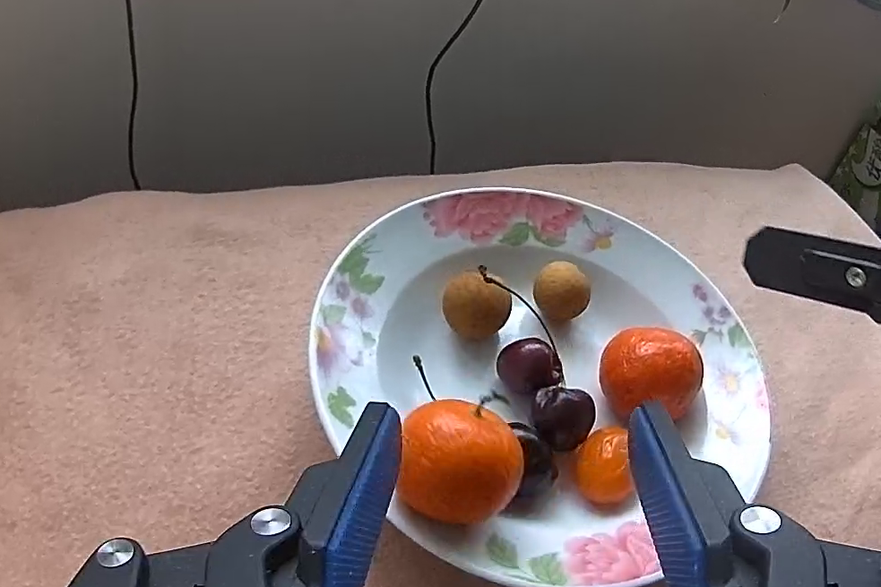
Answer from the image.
* **3D distance between the peach-coloured cloth at (80, 375) and the yellowish-brown fruit at (473, 306) (cm):** 16.2
* **the yellowish-brown fruit at (473, 306) observed depth (cm):** 21.2
* **the yellowish-brown fruit at (473, 306) span across (cm):** 2.7
